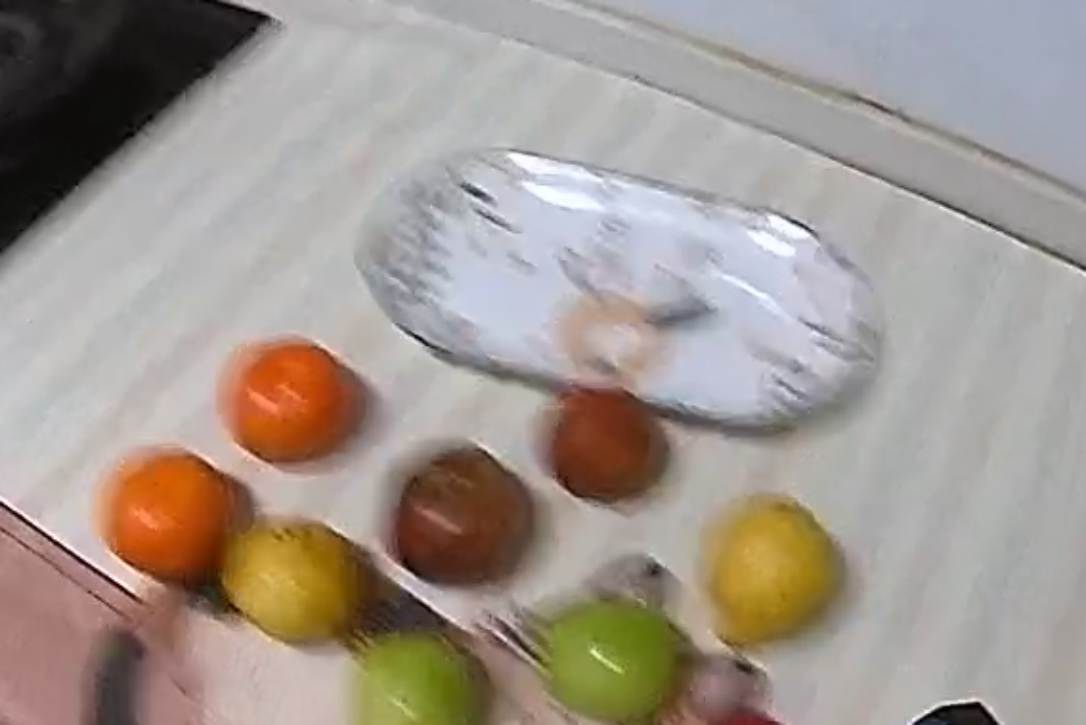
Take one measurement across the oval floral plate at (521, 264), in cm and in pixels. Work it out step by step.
True size ≈ 28.8 cm
Edges: (369, 226), (876, 349)
Apparent size = sqrt((876 - 369)^2 + (349 - 226)^2) = 522 px
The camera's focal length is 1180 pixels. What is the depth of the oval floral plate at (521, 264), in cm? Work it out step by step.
Depth = focal length * true size / apparent size = 1180 * 28.8 / 522 = 65.1 cm
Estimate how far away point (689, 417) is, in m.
0.587
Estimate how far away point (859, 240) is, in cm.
66.1
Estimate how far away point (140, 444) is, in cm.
60.0
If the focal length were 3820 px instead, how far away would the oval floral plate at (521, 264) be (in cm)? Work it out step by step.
Depth = focal length * true size / apparent size = 3820 * 28.8 / 522 = 210.8 cm
